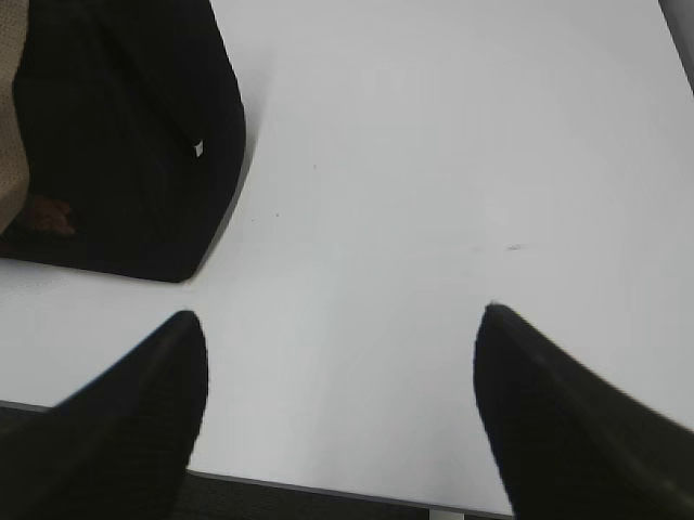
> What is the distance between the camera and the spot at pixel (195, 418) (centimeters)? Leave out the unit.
11.2
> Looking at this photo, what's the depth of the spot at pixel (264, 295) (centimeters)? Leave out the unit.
37.1
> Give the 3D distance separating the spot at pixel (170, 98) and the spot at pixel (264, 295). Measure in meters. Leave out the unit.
0.142
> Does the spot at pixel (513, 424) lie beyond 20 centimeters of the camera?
No.
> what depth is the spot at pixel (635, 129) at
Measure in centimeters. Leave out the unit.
46.9
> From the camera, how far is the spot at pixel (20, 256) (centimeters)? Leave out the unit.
37.0
